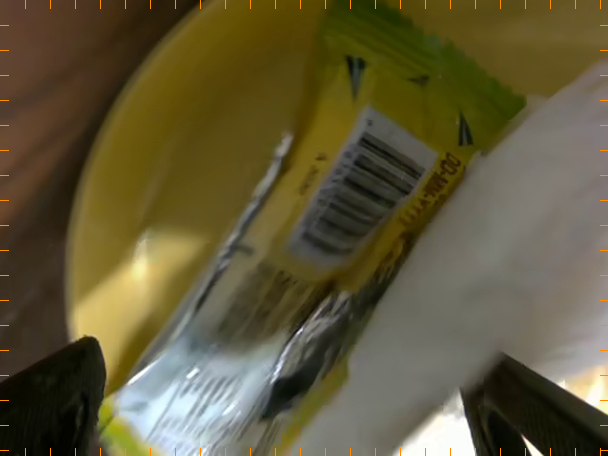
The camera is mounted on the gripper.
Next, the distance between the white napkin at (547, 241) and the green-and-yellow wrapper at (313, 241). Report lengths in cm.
about 4.6 cm
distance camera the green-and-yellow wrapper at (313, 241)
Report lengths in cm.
about 9.0 cm
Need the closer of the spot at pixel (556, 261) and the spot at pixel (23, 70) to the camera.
the spot at pixel (556, 261)
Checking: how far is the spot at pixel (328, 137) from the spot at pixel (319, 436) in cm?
about 6.4 cm
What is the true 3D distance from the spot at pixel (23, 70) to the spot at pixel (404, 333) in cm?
about 15.1 cm
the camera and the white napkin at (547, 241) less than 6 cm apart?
no
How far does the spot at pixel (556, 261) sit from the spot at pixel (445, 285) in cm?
about 2.2 cm
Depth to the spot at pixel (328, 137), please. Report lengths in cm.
about 8.4 cm
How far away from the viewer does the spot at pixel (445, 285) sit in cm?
about 8.4 cm
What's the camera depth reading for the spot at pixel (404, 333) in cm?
about 8.7 cm
